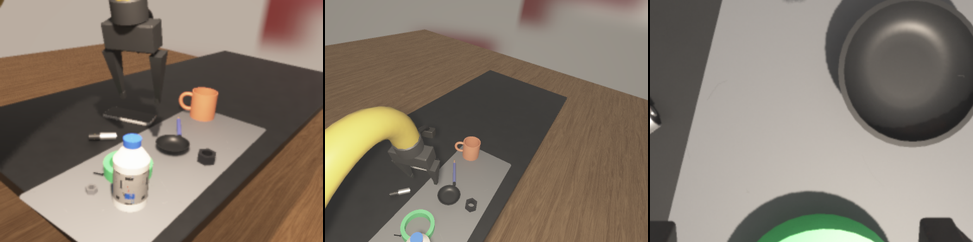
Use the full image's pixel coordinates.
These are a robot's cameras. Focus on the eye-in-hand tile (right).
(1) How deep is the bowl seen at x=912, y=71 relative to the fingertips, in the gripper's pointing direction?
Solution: The axial distance from the jaws to the bowl seen at x=912, y=71 is 0.132 m.
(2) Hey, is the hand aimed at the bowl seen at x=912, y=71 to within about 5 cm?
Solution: No.
